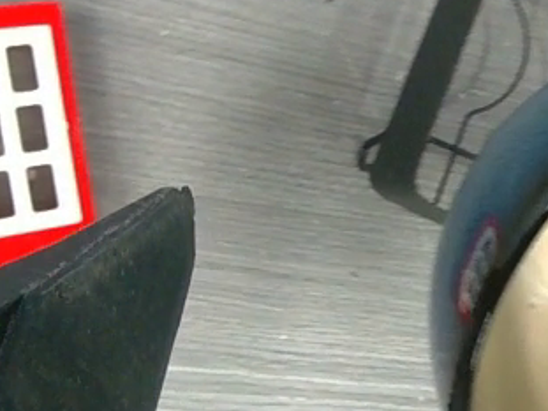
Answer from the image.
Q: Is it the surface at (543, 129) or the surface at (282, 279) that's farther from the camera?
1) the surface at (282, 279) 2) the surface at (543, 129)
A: 1
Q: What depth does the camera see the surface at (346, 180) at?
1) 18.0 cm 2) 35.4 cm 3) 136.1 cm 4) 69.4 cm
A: 2
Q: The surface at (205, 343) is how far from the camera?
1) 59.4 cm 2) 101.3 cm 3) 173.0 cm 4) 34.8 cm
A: 4
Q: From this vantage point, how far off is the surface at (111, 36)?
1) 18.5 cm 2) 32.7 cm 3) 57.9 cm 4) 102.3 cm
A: 2
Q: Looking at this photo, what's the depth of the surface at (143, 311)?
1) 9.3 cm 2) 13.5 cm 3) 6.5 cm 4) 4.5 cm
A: 2
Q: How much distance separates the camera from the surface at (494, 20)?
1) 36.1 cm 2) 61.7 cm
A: 1
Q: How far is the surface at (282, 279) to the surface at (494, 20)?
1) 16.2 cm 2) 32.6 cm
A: 1
